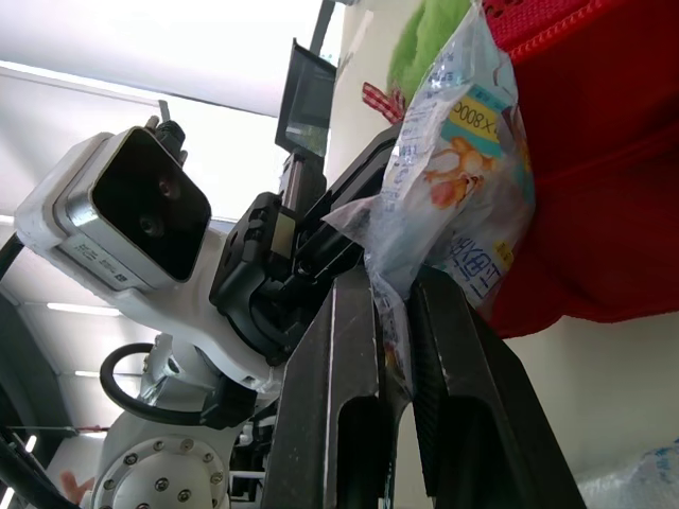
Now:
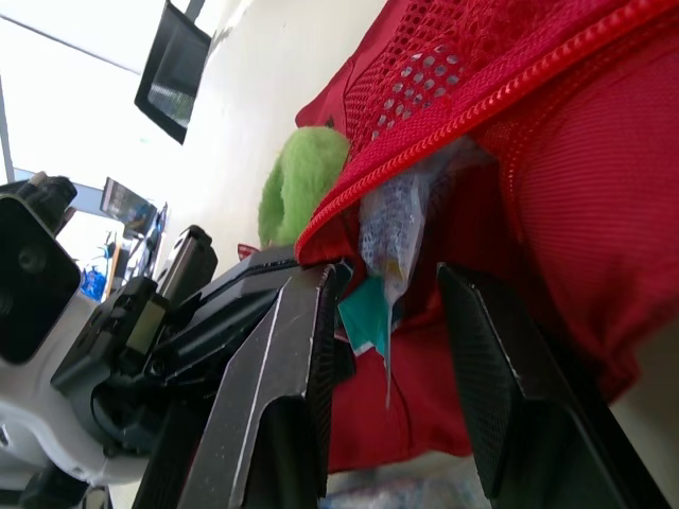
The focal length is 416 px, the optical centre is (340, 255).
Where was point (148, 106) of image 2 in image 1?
[287, 141]
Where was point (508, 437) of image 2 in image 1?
on the gripper
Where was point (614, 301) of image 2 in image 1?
on the gripper
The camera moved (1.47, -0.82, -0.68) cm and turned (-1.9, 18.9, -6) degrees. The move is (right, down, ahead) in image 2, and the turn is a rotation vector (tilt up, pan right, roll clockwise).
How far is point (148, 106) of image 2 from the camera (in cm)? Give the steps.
In image 1: (287, 141)
Lens distortion: small
With the camera's turn undone = (287, 141) rotated by (1.9, -18.9, 6) degrees = (150, 100)
Parallax in y = 100 - 106 = -6 px, too small to triangulate
Depth by eye ≈ 103.5 cm
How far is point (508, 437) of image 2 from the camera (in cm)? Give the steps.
In image 1: it moves with the camera, so can't triangulate
Depth by eye ≈ 6.1 cm
